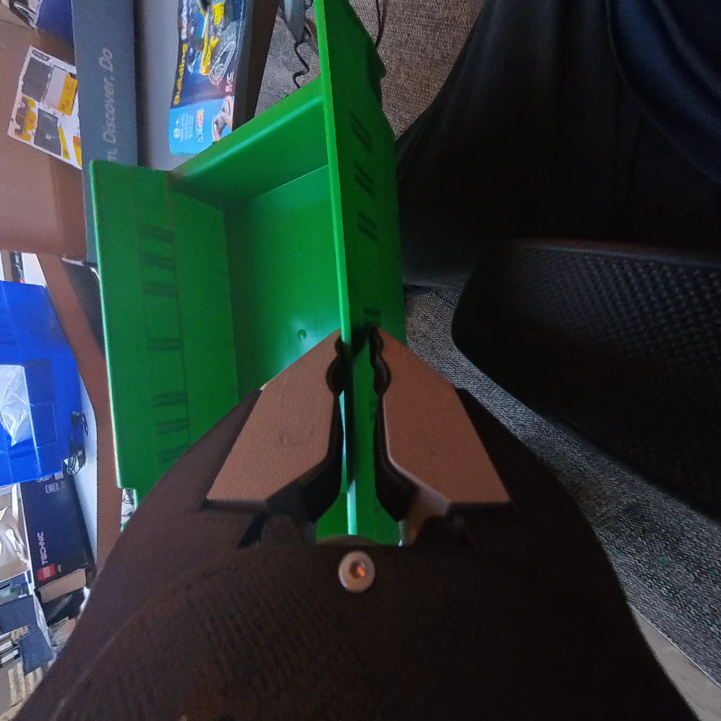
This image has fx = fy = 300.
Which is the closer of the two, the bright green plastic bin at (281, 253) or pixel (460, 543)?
Pixel (460, 543)
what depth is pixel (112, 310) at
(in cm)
Around 22.3 centimeters
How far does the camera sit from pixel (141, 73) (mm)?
Around 359 millimeters
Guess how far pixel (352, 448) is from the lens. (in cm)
Around 12.7 centimeters
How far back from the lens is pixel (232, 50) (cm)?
Around 24.3 centimeters
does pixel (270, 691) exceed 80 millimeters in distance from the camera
No
